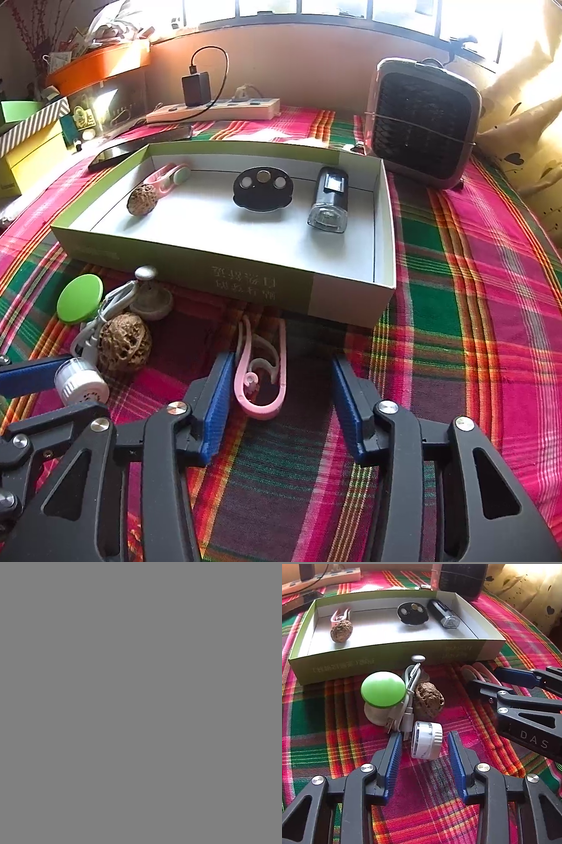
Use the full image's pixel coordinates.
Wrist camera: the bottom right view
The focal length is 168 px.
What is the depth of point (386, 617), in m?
0.229
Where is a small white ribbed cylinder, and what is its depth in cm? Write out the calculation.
Pixel: (426, 739)
Endpoints: (424, 760), (429, 722)
Span in the image = sqrt((429 - 424)^2 + (760 - 722)^2) = 38 px
Real span ≈ 2.6 cm
Distance = focal length * real span / span in the image = 168 * 2.6 / 38 = 11.5 cm
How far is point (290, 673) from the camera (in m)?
0.144
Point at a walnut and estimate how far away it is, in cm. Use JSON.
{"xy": [428, 701], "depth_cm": 12.5}
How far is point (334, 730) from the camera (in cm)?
12.2
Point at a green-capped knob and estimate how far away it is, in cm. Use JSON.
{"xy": [383, 689], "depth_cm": 11.9}
